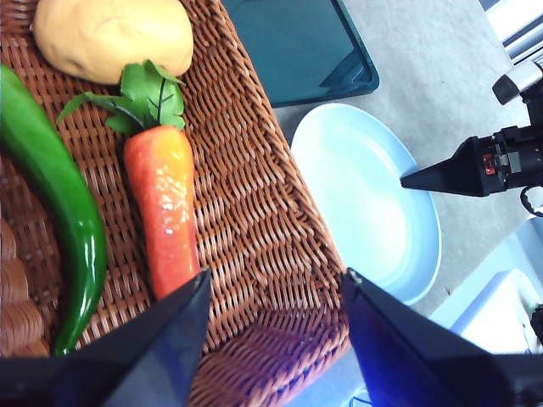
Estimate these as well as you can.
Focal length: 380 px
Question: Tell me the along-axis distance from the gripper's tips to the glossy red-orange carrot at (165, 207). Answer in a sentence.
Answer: Counting only the direction the gripper points, the glossy red-orange carrot at (165, 207) is ahead of the jaw tips by 0.092 m.

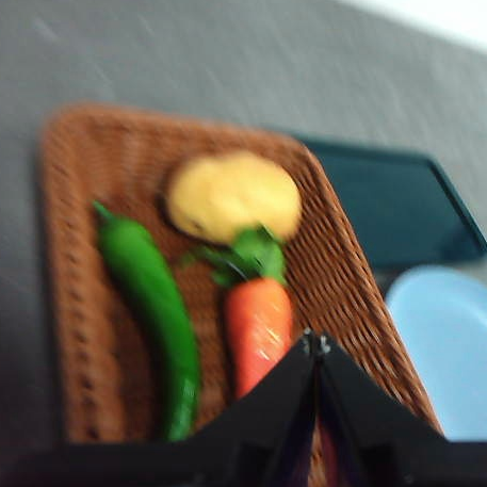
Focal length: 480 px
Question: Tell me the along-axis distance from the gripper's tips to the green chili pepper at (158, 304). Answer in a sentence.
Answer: Counting only the direction the gripper points, the green chili pepper at (158, 304) is ahead of the jaw tips by 0.125 m.

